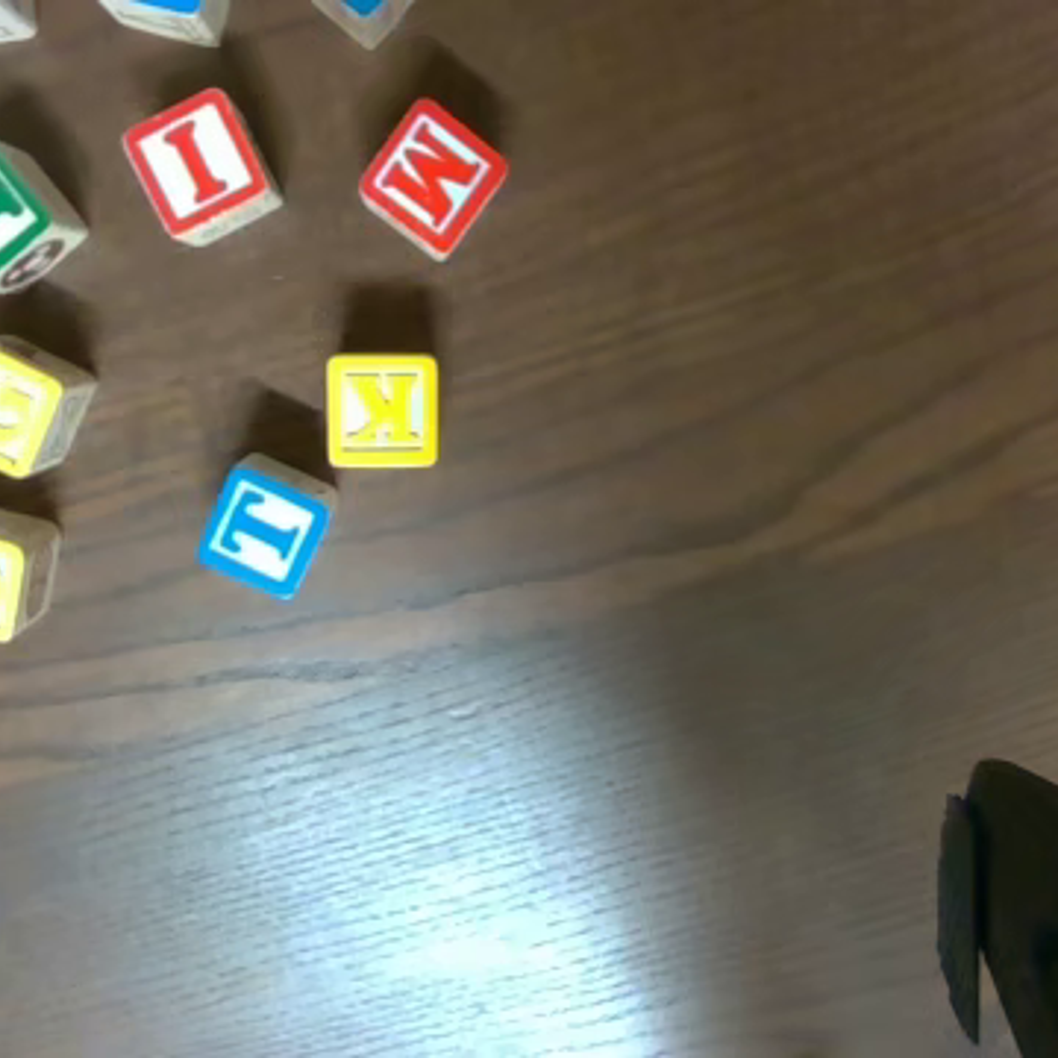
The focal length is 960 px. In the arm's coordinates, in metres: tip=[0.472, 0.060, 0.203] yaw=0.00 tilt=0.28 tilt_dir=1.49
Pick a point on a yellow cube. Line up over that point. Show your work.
Yellow cube: pixel (383, 386)
Going straight down, the gripper lands at: (431, 535)
Gap right in the image ≈ -0.014 m
Gap up in the image ≈ 0.047 m
Image right, in the arm's axes = (cos(yaw), sin(yaw)) = (cos(0.00), sin(0.00)) = (1.000, 0.000)
Image up, in the arm's axes = (-sin(yaw), cos(yaw)) = (0.000, 1.000)
Move = gap right * image right + gap up * image up = -0.014 * (1.000, 0.000) + 0.047 * (0.000, 1.000) = (-0.014, 0.047) m
Target = tip + move = (0.472, 0.060) + (-0.014, 0.047) = (0.458, 0.107) m
Distance to move = sqrt((-0.014)^2 + 0.047^2) = 0.049 m
Lined up already (within 0.02 m)? 0.049 >= 0.02, so no
